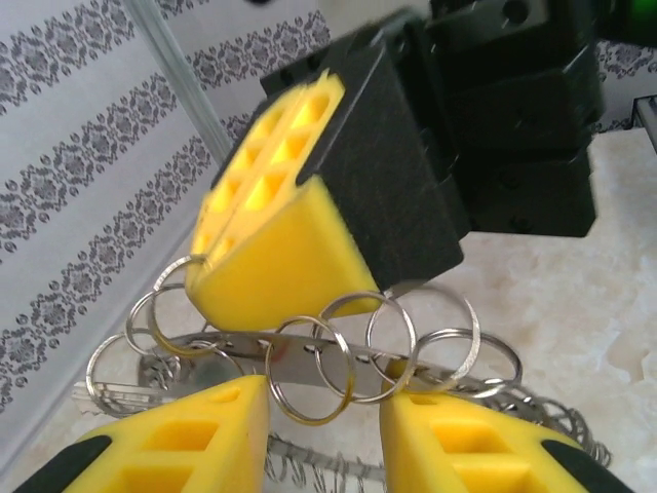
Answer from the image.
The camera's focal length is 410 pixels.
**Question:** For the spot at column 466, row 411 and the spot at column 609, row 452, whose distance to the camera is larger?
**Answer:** The spot at column 609, row 452.

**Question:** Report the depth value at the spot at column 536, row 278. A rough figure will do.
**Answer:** Around 16 in.

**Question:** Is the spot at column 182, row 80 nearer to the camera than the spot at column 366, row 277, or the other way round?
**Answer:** The spot at column 366, row 277.

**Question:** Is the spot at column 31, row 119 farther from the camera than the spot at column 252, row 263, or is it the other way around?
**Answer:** The spot at column 31, row 119.

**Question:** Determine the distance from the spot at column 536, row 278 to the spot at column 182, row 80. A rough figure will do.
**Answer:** Around 28 in.

